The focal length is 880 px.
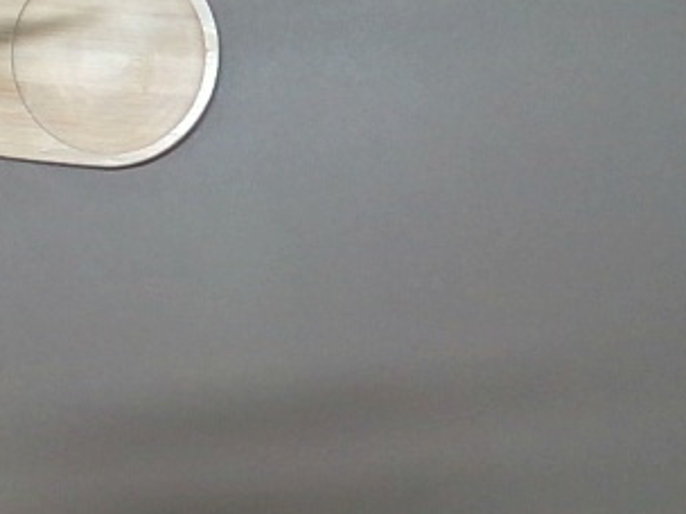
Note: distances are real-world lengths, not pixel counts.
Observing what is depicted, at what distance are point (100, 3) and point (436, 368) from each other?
30.7 cm

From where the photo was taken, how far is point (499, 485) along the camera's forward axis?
56.9cm

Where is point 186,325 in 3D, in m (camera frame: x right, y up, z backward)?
(-0.100, -0.043, -0.545)

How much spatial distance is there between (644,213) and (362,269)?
0.578 ft

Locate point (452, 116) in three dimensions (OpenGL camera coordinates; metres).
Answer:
(0.065, 0.086, -0.555)

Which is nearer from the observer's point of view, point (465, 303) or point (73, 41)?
point (73, 41)

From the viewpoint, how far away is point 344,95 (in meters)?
0.548

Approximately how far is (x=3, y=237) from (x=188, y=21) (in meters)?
0.177

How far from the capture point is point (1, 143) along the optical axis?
521mm

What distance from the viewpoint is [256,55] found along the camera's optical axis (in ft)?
1.777

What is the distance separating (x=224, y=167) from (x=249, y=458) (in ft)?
0.608

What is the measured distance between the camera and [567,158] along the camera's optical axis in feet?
1.848

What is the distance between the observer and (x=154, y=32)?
1.723 feet

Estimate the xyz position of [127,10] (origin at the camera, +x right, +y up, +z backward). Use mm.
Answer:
(-131, 150, -523)

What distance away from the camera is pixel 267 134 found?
1.787 ft

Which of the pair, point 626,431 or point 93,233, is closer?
point 93,233

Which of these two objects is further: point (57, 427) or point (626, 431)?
point (626, 431)

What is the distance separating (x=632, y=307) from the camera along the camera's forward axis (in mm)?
571

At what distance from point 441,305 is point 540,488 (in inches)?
5.25

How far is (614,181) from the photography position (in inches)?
22.30

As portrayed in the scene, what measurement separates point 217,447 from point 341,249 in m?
0.149
